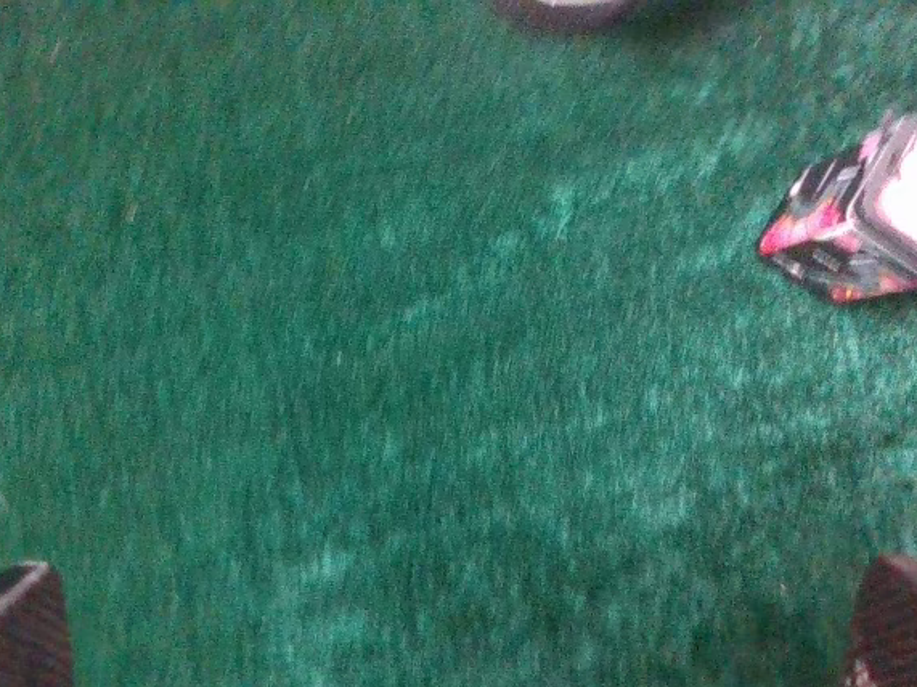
> The small red-and-grey can at pixel column 856, row 225 — depth?
Approx. 32.3 centimetres.
> My fingers vs the small red-and-grey can at pixel column 856, row 225: how far apart, left to right?
14.0 centimetres right.
